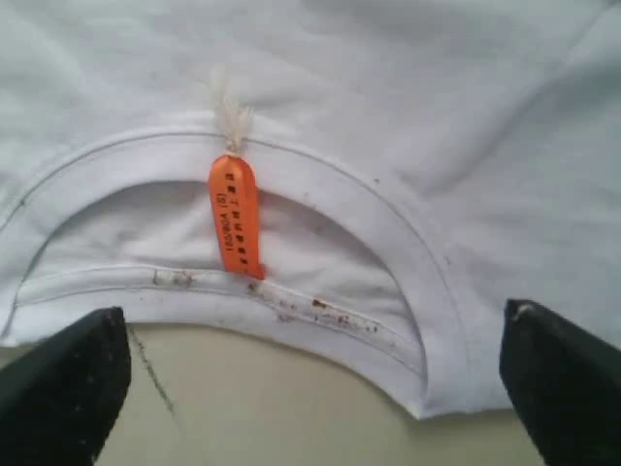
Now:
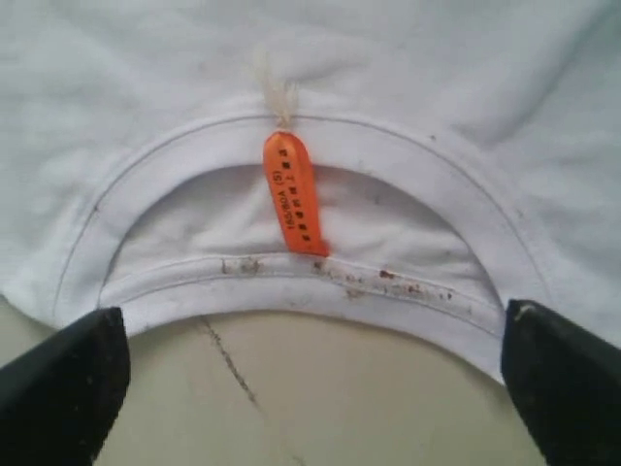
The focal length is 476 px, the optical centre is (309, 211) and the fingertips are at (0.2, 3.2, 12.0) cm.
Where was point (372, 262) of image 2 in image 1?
[306, 290]
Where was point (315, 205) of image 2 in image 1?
[257, 229]
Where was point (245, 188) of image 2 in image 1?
[186, 204]
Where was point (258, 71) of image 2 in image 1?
[213, 89]
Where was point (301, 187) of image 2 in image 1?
[244, 211]
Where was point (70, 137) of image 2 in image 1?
[1, 126]
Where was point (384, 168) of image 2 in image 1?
[328, 203]
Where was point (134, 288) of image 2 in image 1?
[56, 288]
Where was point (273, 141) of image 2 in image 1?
[220, 163]
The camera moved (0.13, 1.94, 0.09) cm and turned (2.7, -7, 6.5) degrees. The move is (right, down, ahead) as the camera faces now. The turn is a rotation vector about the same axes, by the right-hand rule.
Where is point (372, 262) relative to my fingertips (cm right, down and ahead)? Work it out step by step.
In image 1: (306, 290)
Lens distortion: small
With the camera's turn undone = (306, 290) rotated by (-2.7, 7, -6.5) degrees = (375, 310)
Shift in y = 310 - 262 = 48 px
Pixels from centre = 310 - 211 = 99 px
Depth = (focal length * move down - pixels from centre * move ahead) / shift = (476 * 1.94 - 99 * 0.09) / 48 = (923.44 - 8.91) / 48 = 914.53 / 48 = 19.1 cm
Right of the camera = (x - centre x) * depth / focal length = (372 - 309) * 19.1 / 476 = 2.5 cm
Down from the camera = (y - centre y) * depth / focal length = (262 - 211) * 19.1 / 476 = 2.0 cm
From the fingertips = (right, down, depth) - fingertips = (2.5, 2.0, 19.1) - (0.2, 3.2, 12.0) = (2.3, -1.2, 7.1) cm
Between the fingers? no
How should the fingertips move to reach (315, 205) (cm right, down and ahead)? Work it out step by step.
In image 1: (257, 229)
Lens distortion: small
With the camera's turn undone = (257, 229) rotated by (-2.7, 7, -6.5) degrees = (319, 254)
Shift in y = 254 - 205 = 49 px
Pixels from centre = 254 - 211 = 43 px
Depth = (focal length * move down - pixels from centre * move ahead) / shift = (476 * 1.94 - 43 * 0.09) / 49 = (923.44 - 3.87) / 49 = 919.57 / 49 = 18.8 cm
Right of the camera = (x - centre x) * depth / focal length = (315 - 309) * 18.8 / 476 = 0.2 cm
Down from the camera = (y - centre y) * depth / focal length = (205 - 211) * 18.8 / 476 = -0.2 cm
From the fingertips = (right, down, depth) - fingertips = (0.2, -0.2, 18.8) - (0.2, 3.2, 12.0) = (0.0, -3.4, 6.8) cm
Between the fingers? no
